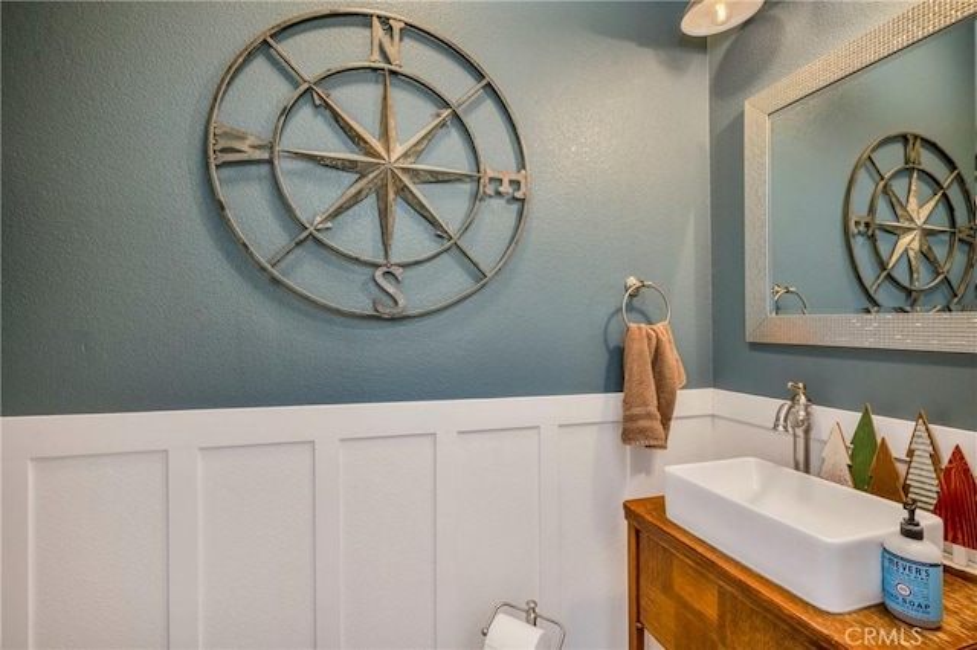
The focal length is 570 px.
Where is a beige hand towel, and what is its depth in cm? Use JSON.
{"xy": [651, 385], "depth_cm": 140.5}
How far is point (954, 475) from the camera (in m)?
0.98
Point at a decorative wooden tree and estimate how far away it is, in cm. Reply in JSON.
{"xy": [922, 466], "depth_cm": 105.0}
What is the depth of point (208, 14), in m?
1.23
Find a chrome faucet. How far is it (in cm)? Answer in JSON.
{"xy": [797, 424], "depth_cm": 122.7}
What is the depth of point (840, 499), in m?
1.12
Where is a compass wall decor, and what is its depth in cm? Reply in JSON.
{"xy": [368, 165], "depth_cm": 130.0}
